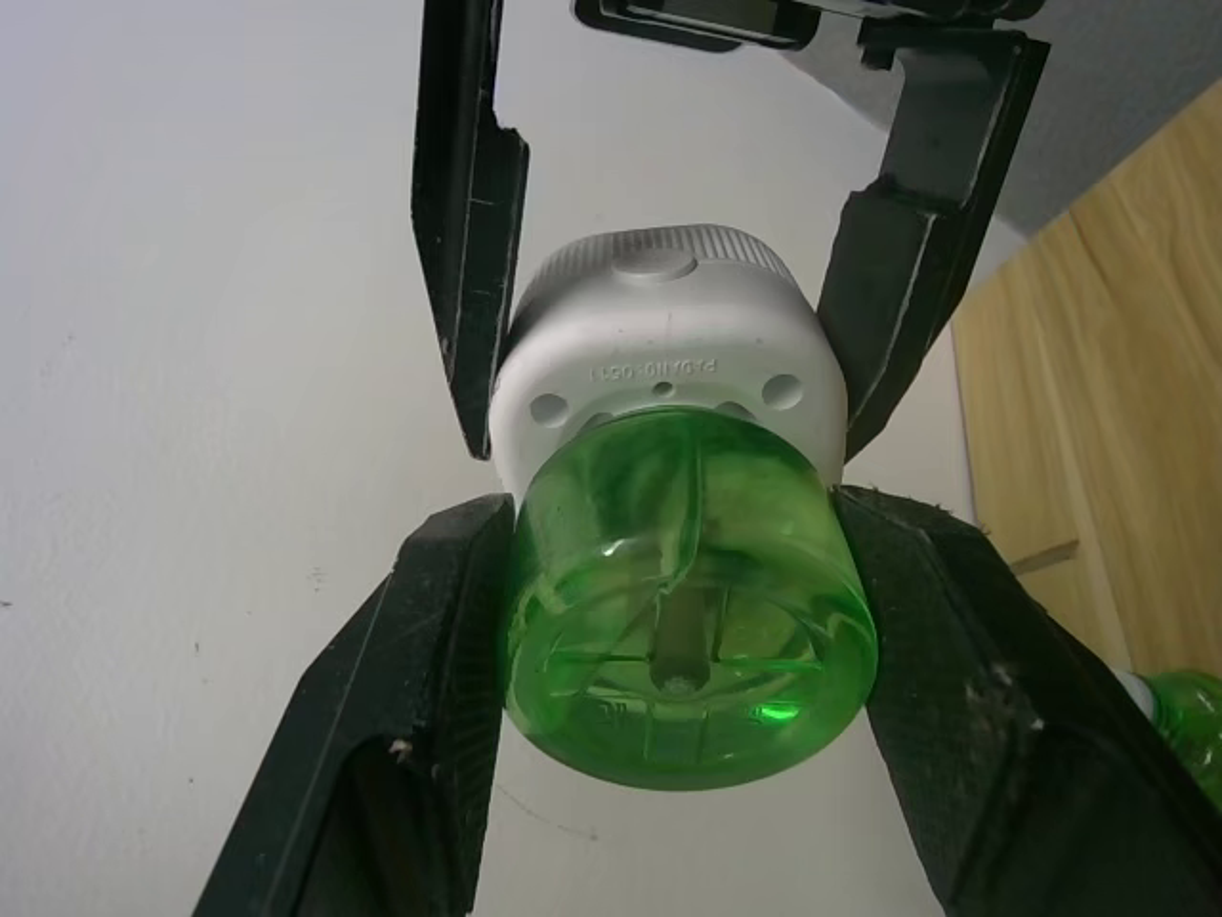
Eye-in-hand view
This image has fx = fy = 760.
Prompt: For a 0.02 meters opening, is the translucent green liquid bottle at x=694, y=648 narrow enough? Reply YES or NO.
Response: NO

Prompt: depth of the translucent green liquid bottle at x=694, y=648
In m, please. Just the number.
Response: 0.080

